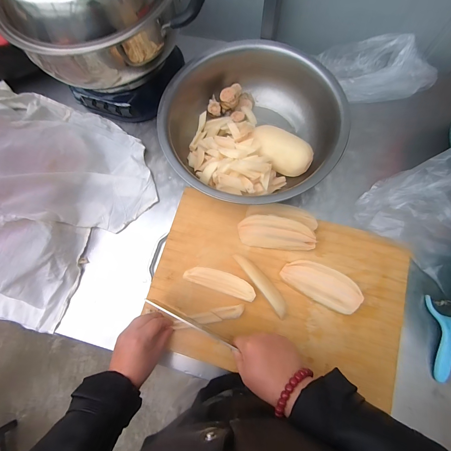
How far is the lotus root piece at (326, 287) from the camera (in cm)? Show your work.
Opposite edges: (284, 265), (361, 303)
True size ≈ 16.3 cm
Apparent size = √((361 − 284)² + (303 − 265)²) = 86 px
Focal length ≈ 260 px
Depth = focal length × true size ÷ apparent size = 260 × 16.3 ÷ 86 = 49.3 cm
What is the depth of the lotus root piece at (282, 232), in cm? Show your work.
Opposite edges: (237, 228), (315, 236)
True size ≈ 15.1 cm
Apparent size = √((315 − 237)² + (236 − 228)²) = 78 px
Depth = focal length × true size ÷ apparent size = 260 × 15.1 ÷ 78 = 50.3 cm
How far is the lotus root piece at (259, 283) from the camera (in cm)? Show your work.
Opposite edges: (236, 254), (284, 316)
True size ≈ 15.1 cm
Apparent size = √((284 − 236)² + (316 − 254)²) = 78 px
Depth = focal length × true size ÷ apparent size = 260 × 15.1 ÷ 78 = 50.3 cm
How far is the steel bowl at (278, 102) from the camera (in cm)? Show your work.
Opposite edges: (157, 122), (350, 122)
True size ≈ 41.9 cm
Apparent size = 350 − 157 = 193 px
Depth = focal length × true size ÷ apparent size = 260 × 41.9 ÷ 193 = 56.4 cm
